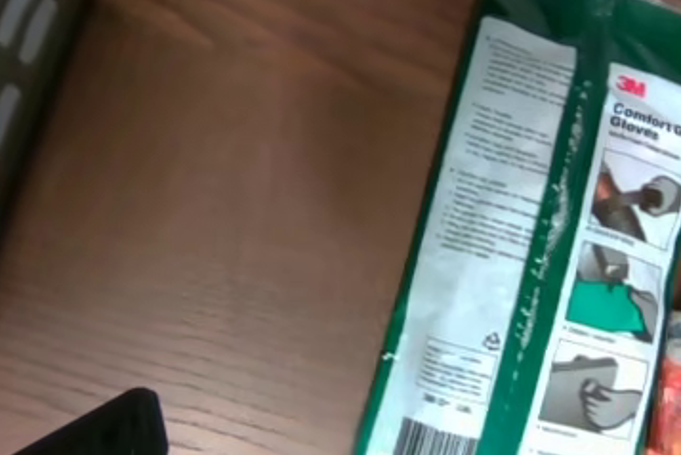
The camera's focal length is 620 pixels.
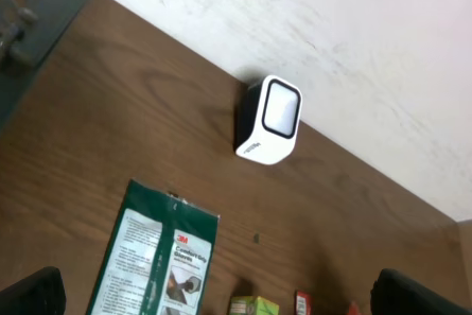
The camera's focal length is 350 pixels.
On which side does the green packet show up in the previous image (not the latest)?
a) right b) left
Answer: a)
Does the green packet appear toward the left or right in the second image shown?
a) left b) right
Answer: a)
